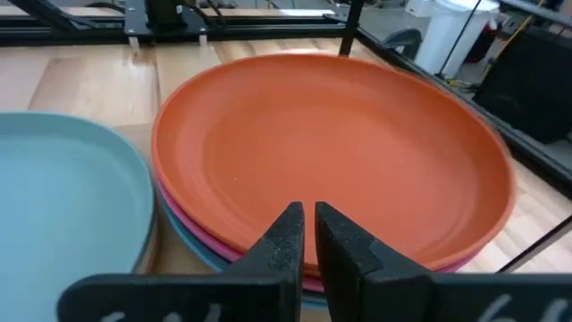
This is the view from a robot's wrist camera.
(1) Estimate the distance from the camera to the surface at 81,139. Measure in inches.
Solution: around 7.8 inches
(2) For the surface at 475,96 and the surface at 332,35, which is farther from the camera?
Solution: the surface at 475,96
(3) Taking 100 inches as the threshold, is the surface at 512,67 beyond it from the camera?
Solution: no
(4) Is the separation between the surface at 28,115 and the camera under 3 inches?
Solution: no
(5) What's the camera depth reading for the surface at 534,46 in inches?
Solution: around 64.2 inches
